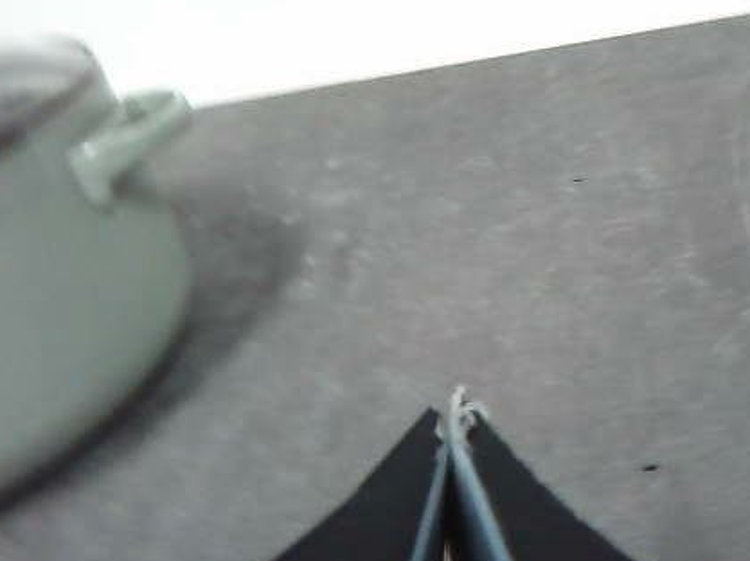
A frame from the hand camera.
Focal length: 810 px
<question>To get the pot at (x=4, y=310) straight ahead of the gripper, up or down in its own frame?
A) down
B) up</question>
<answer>A) down</answer>
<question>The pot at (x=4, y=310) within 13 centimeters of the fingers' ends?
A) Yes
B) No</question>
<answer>B) No</answer>
